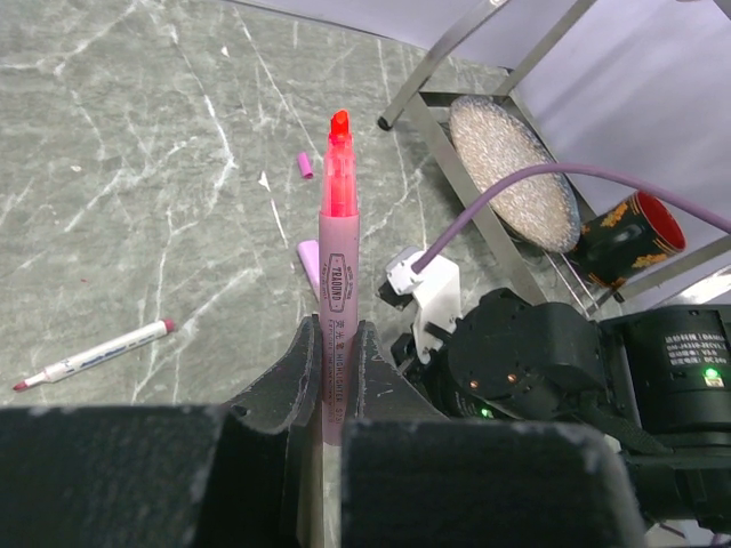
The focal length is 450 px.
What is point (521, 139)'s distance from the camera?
0.730 meters

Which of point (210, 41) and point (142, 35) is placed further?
point (210, 41)

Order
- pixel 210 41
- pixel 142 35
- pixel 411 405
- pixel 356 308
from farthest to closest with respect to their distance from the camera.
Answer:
pixel 210 41 → pixel 142 35 → pixel 356 308 → pixel 411 405

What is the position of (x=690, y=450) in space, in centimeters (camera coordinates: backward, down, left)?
(-22.3, 8.7, -16.5)

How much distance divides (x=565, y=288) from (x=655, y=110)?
0.367 meters

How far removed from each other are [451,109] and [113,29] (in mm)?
424

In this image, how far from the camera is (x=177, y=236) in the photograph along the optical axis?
0.418 metres

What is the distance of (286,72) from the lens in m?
0.590

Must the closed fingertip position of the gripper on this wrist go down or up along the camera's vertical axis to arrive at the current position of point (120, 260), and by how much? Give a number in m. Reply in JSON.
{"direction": "up", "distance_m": 0.032}

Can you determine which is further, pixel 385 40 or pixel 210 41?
pixel 385 40

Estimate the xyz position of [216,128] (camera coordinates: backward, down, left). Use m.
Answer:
(-0.496, -0.165, 0.164)

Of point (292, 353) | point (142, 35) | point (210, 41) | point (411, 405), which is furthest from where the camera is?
point (210, 41)

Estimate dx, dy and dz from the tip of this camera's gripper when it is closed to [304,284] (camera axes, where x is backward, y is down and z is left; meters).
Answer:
(-0.312, -0.010, 0.055)

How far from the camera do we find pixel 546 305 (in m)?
0.230

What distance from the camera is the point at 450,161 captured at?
22.39 inches

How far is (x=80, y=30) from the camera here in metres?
0.468

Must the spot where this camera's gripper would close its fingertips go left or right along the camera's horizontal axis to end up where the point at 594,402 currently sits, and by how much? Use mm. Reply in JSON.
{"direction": "right", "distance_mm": 129}

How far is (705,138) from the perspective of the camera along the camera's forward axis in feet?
2.263

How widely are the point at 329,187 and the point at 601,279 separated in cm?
64.9

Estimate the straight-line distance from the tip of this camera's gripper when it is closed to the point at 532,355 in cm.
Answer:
11.8

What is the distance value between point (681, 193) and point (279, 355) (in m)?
0.706

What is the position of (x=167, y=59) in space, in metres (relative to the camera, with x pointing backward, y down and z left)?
(-0.506, -0.248, 0.225)

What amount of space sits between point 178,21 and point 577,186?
28.72 inches

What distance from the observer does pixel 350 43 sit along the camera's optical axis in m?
0.689

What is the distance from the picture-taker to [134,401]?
34.3 centimetres

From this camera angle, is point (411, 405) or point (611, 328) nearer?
point (411, 405)

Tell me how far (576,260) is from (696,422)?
47.1 cm
